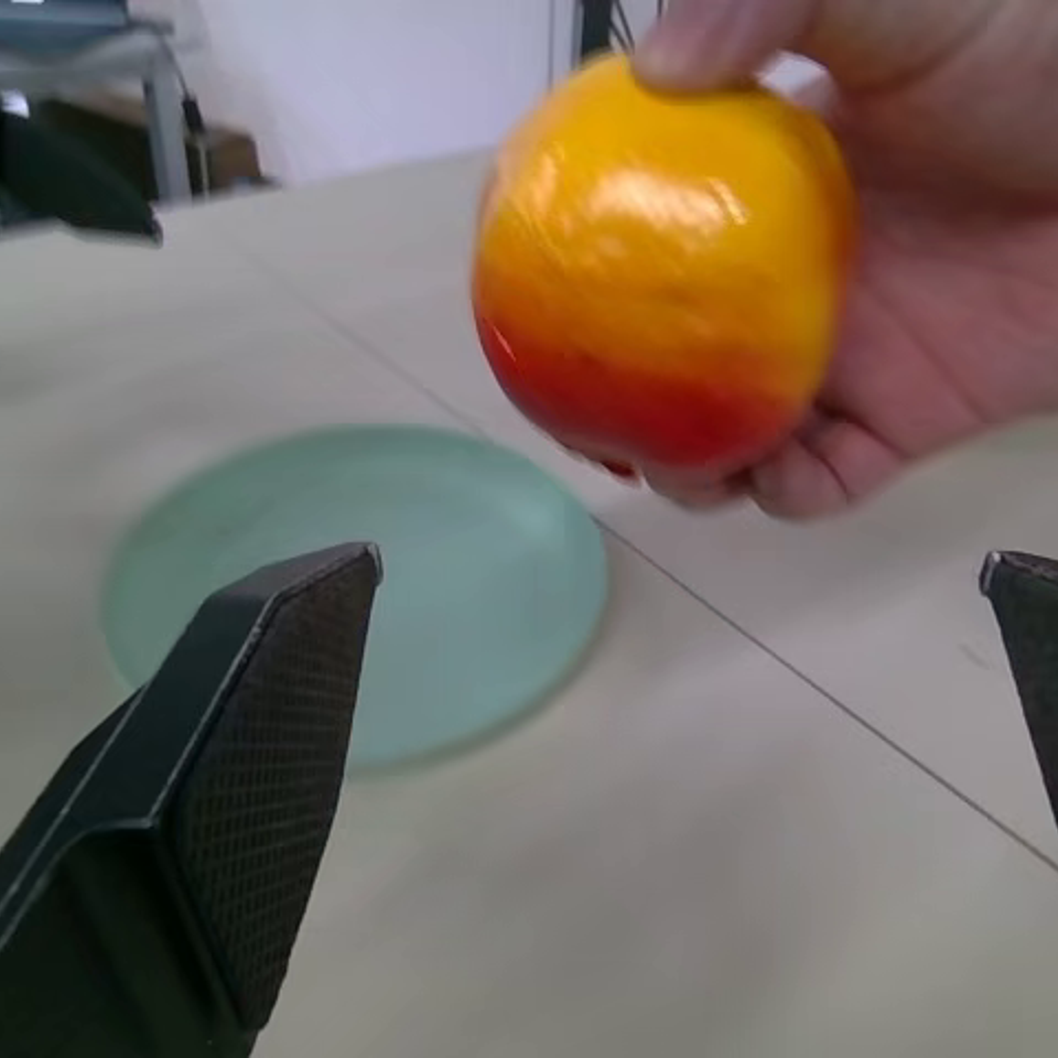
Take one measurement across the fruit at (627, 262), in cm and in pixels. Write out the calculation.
Physical size ~ 6.0 cm
Opposite edges: (481, 229), (840, 310)
Size in the image = sqrt((840 - 481)**2 + (310 - 229)**2) = 368 px
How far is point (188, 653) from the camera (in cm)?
7.1
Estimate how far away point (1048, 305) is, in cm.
16.7
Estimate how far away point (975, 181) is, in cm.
15.0
